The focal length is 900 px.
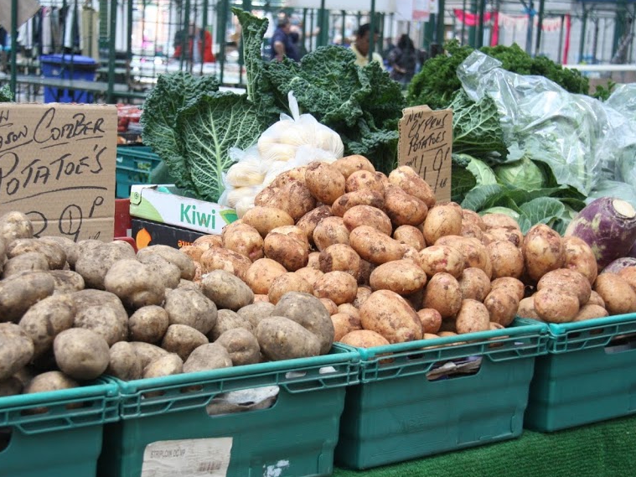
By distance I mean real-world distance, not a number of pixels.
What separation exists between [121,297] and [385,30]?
29.7 meters

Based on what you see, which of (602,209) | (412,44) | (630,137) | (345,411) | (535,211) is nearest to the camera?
(345,411)

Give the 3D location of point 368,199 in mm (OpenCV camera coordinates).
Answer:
(157, -123, 2821)

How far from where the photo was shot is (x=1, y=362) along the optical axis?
1.67 meters

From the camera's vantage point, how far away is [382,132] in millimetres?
4075

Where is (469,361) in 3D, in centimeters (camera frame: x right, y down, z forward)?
(39, 32, 233)

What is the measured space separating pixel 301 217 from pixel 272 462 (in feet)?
3.89

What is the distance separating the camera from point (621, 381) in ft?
8.76

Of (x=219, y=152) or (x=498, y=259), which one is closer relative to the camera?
(x=498, y=259)

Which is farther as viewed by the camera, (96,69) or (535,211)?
(96,69)

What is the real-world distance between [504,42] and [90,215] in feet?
83.8

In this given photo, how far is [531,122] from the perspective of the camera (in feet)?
16.5

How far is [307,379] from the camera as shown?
1968mm

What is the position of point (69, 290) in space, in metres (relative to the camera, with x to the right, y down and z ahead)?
(-0.57, 0.12, 2.04)

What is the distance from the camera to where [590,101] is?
5298mm

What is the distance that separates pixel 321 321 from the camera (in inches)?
83.0

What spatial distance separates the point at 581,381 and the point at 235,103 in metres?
2.30

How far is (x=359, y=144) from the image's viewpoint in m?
4.03

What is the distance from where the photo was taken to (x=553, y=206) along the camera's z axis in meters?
4.16

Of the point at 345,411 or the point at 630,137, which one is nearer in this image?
the point at 345,411

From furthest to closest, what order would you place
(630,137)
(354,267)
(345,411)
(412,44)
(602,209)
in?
(412,44), (630,137), (602,209), (354,267), (345,411)

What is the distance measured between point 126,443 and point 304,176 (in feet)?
4.92

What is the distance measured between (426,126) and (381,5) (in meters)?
3.48
